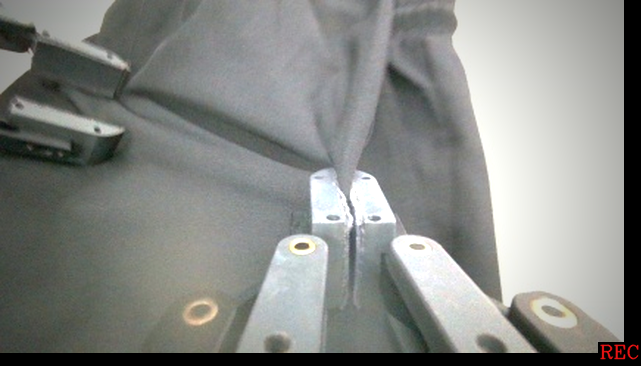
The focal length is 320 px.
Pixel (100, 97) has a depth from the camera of 18.0 cm.
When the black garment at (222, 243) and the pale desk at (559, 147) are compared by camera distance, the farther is the pale desk.
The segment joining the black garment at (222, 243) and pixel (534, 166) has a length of 16.2 cm.
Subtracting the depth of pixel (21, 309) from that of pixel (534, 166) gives 6.8 cm.
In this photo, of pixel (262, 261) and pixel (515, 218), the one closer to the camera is pixel (262, 261).
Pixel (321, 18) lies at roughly 17.4 cm from the camera.
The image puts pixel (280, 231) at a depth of 14.4 cm.
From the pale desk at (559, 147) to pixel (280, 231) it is 15.8 cm.
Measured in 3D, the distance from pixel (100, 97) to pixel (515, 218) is 22.9 cm.
